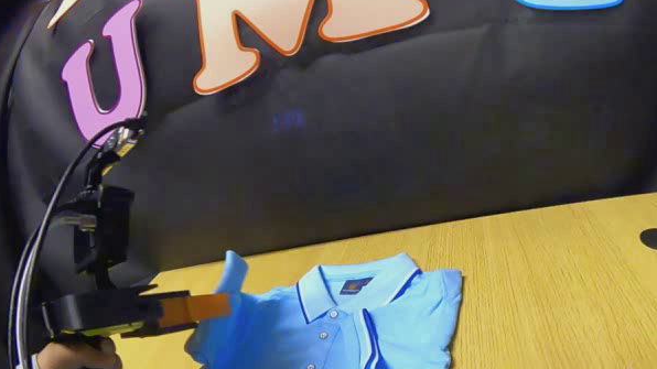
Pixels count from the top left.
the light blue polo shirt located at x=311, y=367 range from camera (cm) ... 30.8
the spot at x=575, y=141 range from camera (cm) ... 41.2
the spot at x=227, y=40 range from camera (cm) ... 47.0
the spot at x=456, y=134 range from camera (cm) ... 45.4
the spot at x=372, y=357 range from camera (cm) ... 28.0
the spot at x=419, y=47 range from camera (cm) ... 42.5
